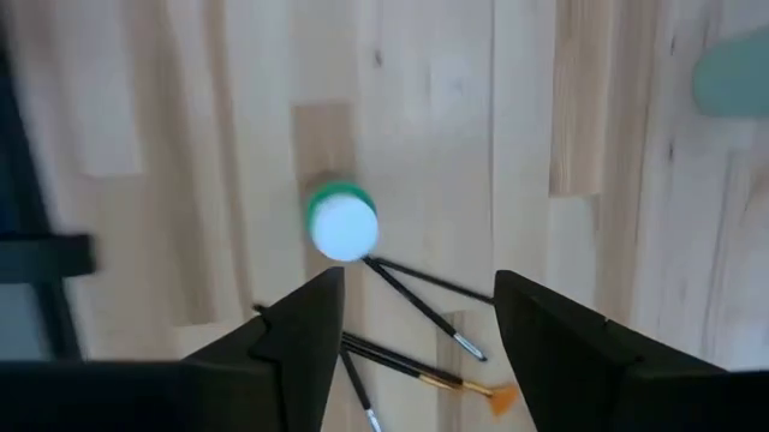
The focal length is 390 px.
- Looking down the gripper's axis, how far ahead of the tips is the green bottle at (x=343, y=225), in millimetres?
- 52 mm along the approach axis.
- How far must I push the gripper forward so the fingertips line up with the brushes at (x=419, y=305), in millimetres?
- Approx. 144 mm.
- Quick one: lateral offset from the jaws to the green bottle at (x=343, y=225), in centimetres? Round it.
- About 3 cm to the left.
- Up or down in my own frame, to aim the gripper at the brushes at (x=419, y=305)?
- It's down in the gripper's frame.
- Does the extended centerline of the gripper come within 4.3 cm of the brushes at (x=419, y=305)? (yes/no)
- no
